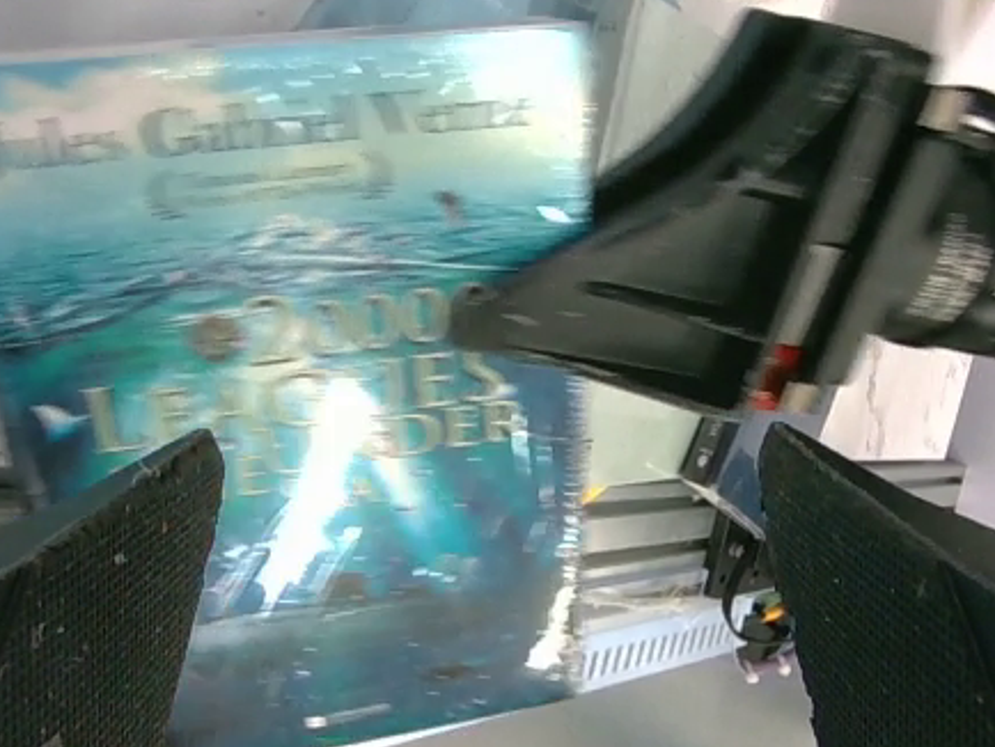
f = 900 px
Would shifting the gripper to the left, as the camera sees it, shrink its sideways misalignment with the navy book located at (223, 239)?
Yes.
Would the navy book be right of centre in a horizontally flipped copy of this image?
Yes.
